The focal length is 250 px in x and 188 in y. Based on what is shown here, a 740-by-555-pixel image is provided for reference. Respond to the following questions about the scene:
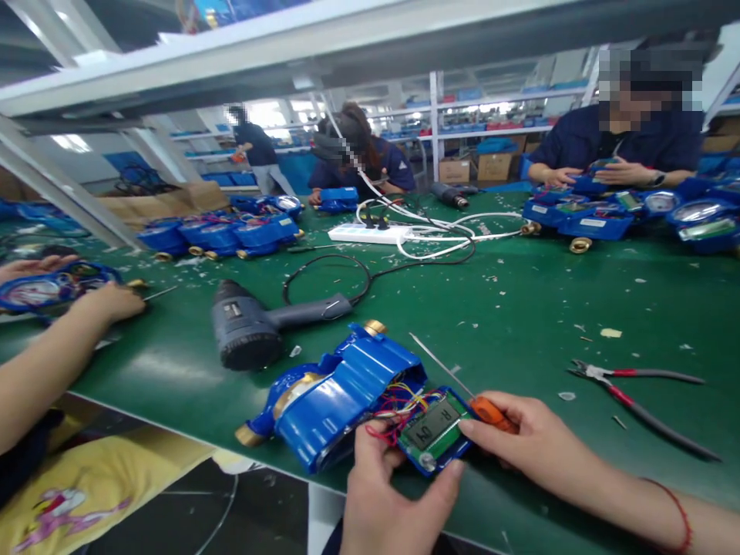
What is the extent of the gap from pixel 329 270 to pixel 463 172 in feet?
14.219

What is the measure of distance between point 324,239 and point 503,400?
27.78 inches

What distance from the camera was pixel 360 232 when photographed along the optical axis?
705mm

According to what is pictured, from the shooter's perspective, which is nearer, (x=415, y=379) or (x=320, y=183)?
(x=415, y=379)

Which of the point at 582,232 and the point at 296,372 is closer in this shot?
the point at 296,372

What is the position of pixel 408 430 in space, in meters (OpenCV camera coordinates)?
(0.032, 0.169, 0.198)

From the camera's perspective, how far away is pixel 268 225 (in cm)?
67.4

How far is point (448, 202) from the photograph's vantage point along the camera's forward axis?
870mm

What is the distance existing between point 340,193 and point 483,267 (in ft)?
2.283

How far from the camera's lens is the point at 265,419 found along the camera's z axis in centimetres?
25.6

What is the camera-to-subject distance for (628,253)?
448mm

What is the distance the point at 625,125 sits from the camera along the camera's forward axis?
663mm

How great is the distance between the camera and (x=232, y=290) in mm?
478

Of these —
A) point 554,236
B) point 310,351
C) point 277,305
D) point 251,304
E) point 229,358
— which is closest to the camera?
point 229,358

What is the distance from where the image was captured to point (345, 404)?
8.22 inches

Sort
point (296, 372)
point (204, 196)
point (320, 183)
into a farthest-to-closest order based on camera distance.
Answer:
point (320, 183)
point (204, 196)
point (296, 372)

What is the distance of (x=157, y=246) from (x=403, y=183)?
37.19 inches

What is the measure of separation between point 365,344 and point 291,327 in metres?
0.204

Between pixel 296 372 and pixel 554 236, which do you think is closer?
pixel 296 372

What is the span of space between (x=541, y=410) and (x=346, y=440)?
0.163 m

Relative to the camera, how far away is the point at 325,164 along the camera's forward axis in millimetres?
1184

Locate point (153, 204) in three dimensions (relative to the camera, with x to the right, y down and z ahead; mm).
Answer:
(-600, -277, 807)

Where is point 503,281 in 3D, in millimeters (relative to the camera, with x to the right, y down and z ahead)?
(257, 10, 436)
